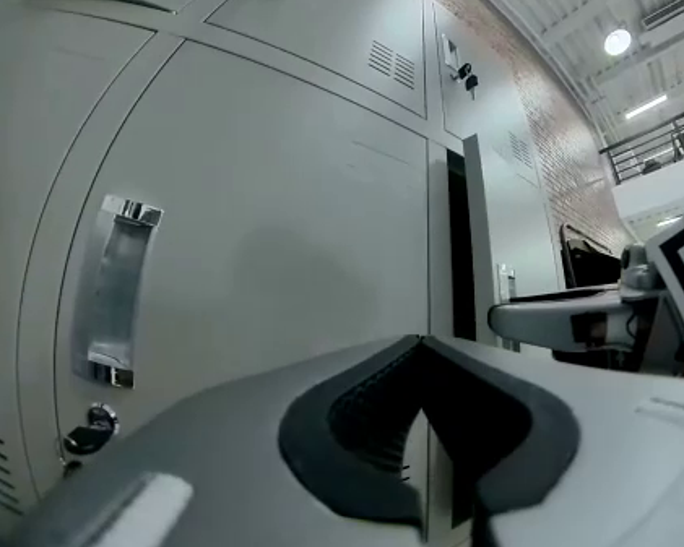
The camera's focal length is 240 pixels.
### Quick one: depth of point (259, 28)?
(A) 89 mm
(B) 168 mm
B

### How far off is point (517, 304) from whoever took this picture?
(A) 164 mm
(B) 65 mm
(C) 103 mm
A

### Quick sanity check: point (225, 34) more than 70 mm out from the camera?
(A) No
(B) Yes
B

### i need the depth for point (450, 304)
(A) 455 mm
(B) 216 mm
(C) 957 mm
B

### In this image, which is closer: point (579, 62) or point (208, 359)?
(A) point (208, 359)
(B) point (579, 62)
A

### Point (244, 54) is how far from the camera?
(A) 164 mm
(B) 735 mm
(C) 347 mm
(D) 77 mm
A

